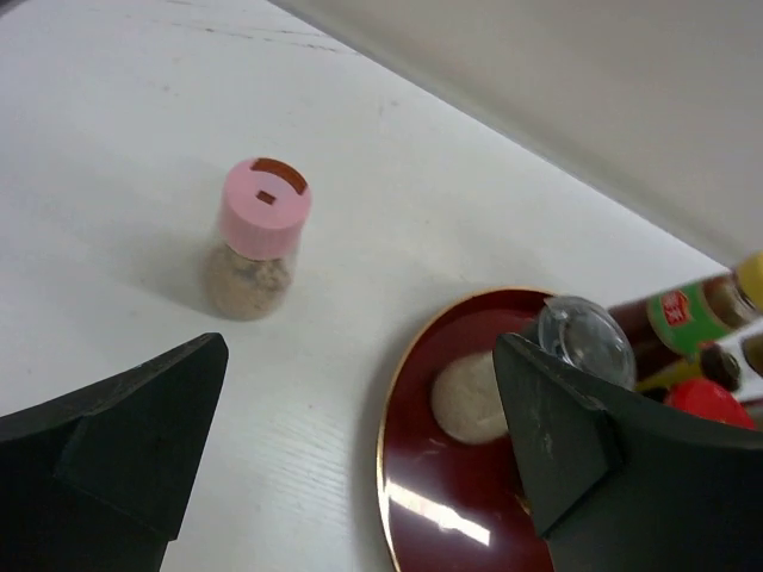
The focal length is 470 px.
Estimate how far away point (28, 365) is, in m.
0.264
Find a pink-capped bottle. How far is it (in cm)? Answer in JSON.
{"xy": [266, 196], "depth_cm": 24.5}
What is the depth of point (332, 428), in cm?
31.3
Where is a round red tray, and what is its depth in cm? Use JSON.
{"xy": [454, 515], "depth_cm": 31.4}
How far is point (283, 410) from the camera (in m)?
0.306
